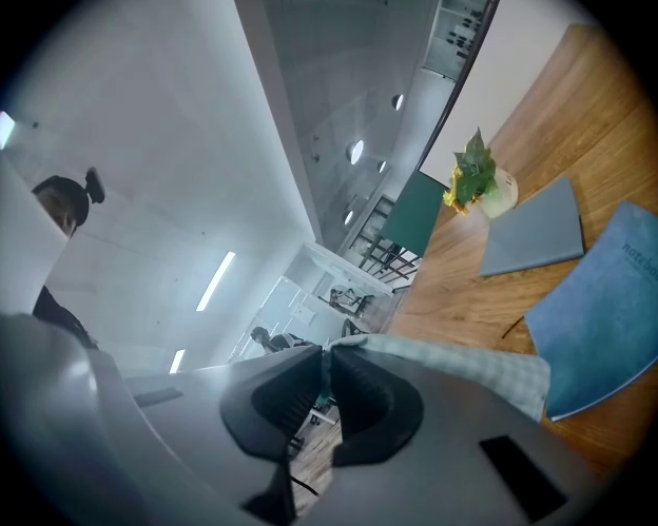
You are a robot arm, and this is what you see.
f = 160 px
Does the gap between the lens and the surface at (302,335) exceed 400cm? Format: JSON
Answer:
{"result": false}
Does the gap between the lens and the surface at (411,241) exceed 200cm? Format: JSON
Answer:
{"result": false}
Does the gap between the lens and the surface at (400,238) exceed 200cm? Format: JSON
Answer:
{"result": false}
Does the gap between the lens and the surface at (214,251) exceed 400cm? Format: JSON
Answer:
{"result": false}
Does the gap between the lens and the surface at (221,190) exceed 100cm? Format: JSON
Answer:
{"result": true}
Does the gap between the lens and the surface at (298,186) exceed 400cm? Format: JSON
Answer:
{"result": false}
